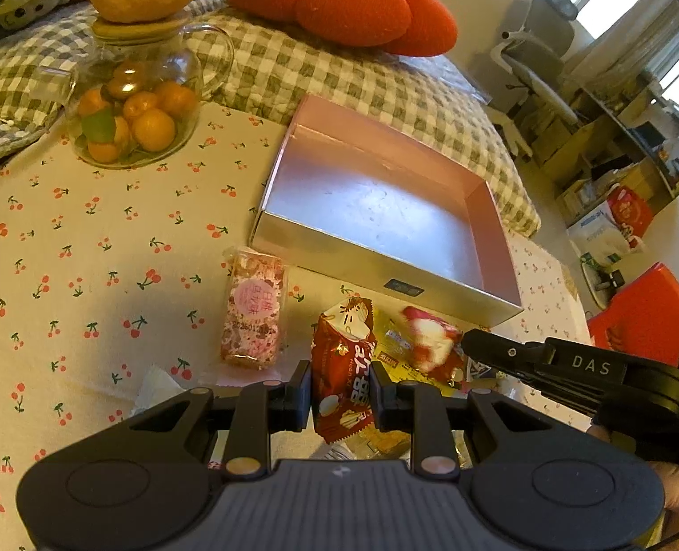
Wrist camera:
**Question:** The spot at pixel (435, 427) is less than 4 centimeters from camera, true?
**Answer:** No

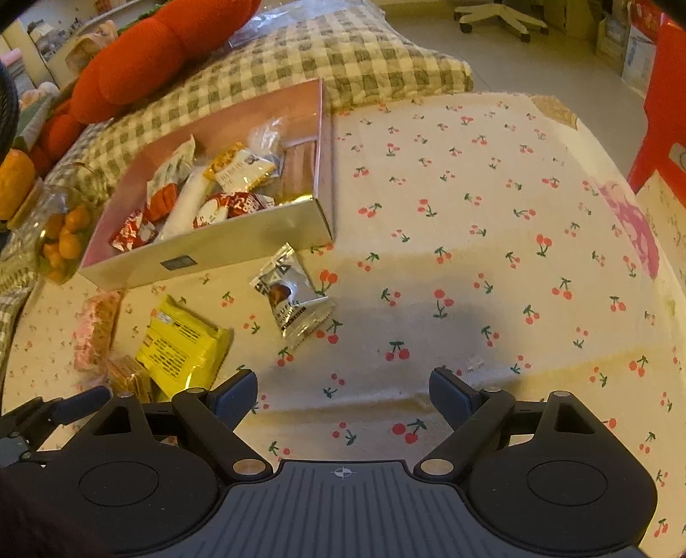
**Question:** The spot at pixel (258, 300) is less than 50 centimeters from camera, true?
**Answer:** Yes

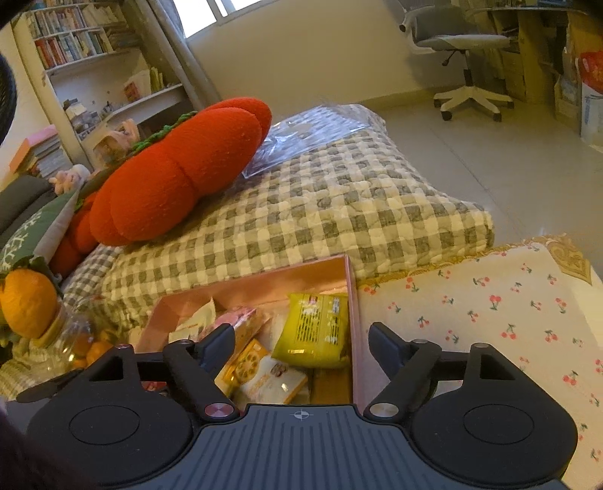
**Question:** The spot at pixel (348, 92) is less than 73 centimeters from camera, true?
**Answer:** No

